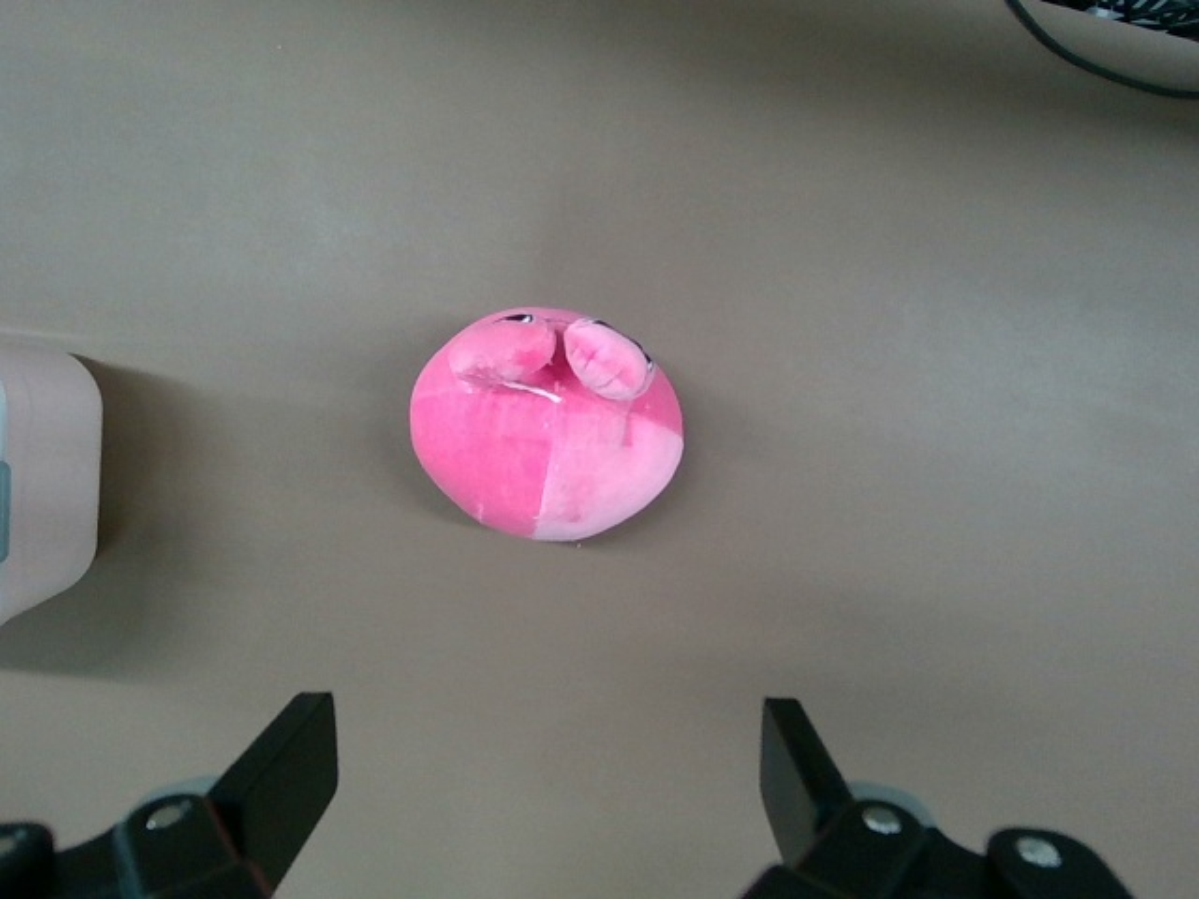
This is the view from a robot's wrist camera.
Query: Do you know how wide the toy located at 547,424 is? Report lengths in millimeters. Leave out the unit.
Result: 164
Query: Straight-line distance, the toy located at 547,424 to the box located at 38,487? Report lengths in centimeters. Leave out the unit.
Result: 35.4
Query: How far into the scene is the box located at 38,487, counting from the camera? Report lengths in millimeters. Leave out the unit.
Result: 487
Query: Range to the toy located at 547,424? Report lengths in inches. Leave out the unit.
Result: 17.5
